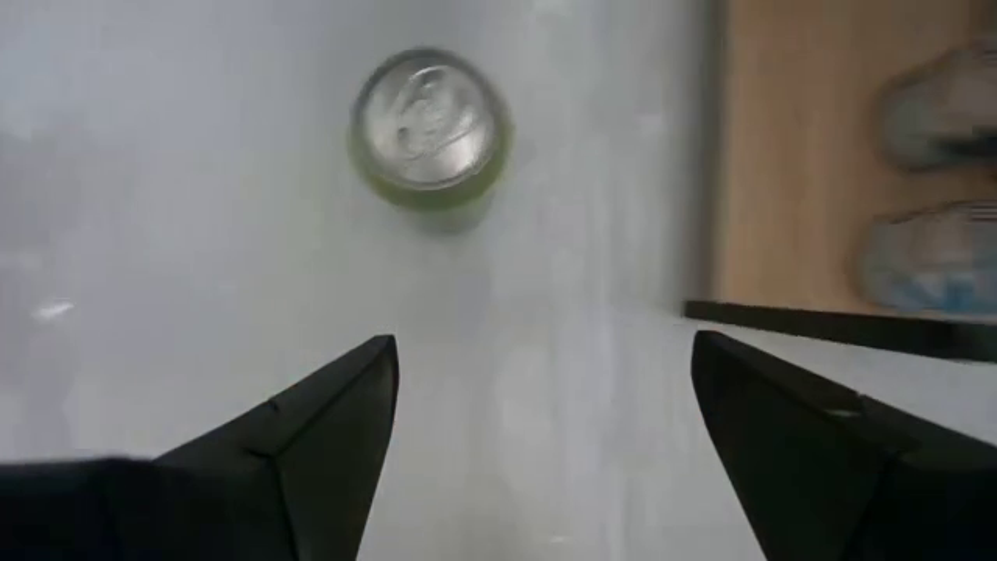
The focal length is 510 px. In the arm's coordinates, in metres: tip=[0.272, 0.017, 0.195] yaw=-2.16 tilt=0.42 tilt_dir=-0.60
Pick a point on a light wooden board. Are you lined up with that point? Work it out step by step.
Light wooden board: at (818, 52)
Spot straight below the gripper: (511, 328)
Offset right in the image ≈ 0.172 m
Offset up in the image ≈ 0.157 m
Image right, in the arm's axes = (cos(yaw), sin(yaw)) = (cos(-2.16), sin(-2.16)) = (-0.556, -0.831)
Image up, in the arm's axes = (-sin(yaw), cos(yaw)) = (0.831, -0.556)
Move = offset right × image right + offset up × image up = 0.172 × (-0.556, -0.831) + 0.157 × (0.831, -0.556) = (0.035, -0.230) m
New position = tip + move = (0.272, 0.017) + (0.035, -0.230) = (0.307, -0.213) m
Length of the move = √(0.035² + (-0.230)²) = 0.233 m
Lined up (within 0.02 m)? 0.233 ≥ 0.02, so no
